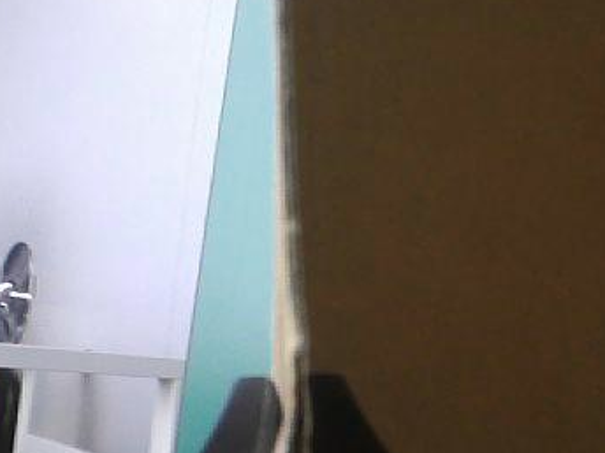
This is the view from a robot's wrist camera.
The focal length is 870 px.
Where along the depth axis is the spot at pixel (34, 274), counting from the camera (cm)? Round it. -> Approximately 300 cm
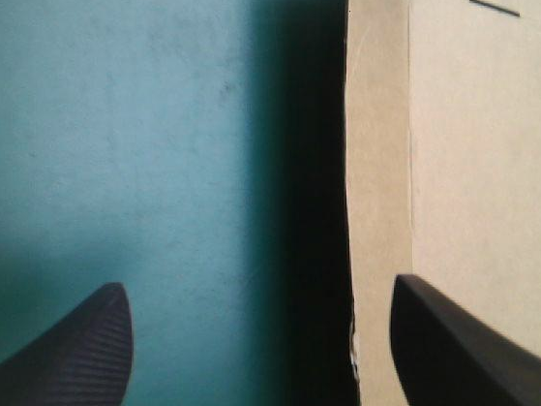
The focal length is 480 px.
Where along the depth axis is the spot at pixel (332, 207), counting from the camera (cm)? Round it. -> Approximately 27 cm
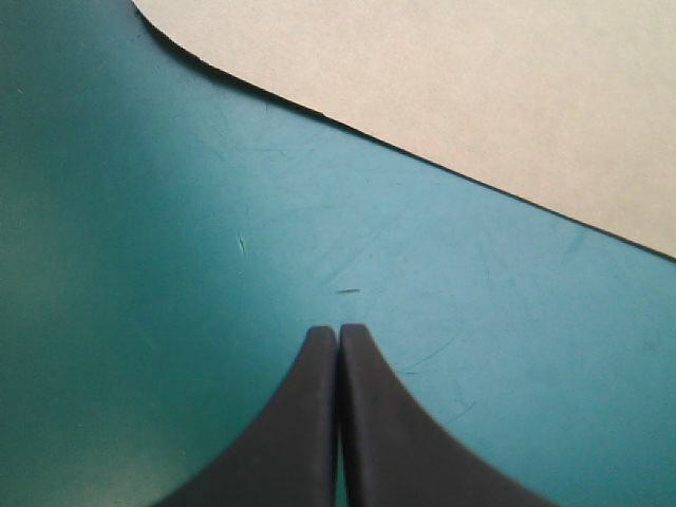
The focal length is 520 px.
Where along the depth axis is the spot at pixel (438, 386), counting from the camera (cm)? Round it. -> Approximately 21 cm
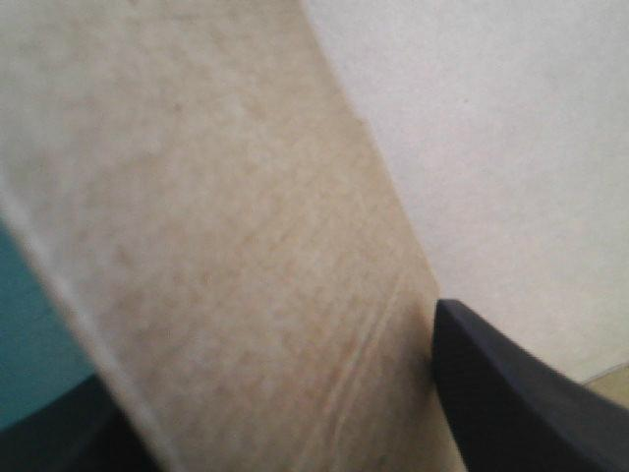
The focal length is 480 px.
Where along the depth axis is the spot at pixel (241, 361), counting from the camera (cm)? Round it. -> Approximately 7 cm
